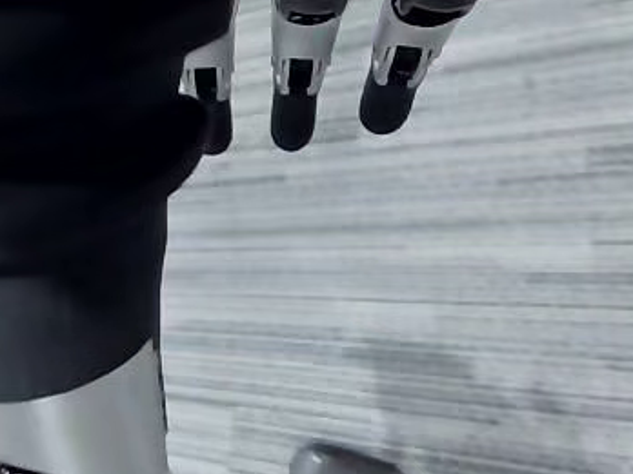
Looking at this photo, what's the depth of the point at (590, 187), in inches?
Approximately 22.8 inches.
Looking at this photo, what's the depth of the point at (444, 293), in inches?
Approximately 22.7 inches.
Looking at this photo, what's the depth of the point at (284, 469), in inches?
Approximately 21.7 inches.
